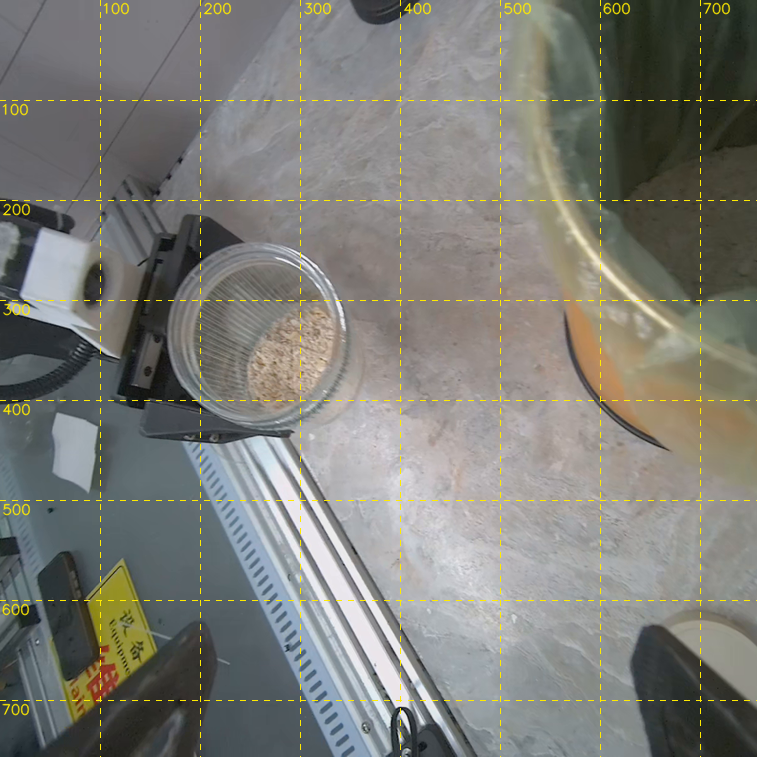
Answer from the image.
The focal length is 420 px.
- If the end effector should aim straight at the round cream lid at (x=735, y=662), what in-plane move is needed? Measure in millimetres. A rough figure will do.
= 227 to the right / 216 down
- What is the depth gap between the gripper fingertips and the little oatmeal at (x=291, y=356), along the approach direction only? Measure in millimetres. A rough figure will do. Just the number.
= 180
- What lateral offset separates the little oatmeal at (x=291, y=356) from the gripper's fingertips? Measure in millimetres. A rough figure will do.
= 85 to the left
